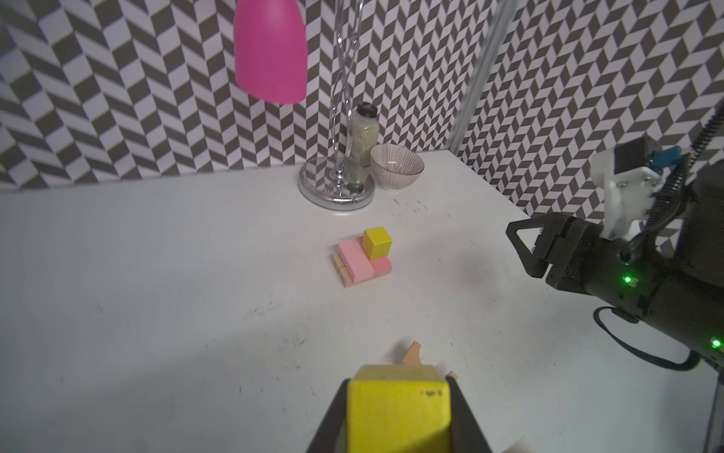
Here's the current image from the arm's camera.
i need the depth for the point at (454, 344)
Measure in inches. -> 13.2
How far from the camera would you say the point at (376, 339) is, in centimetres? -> 31.3
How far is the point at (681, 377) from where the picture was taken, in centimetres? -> 39.0
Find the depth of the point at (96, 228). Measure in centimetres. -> 32.0
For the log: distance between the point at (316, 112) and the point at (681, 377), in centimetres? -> 76.7
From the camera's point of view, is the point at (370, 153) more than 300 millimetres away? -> Yep
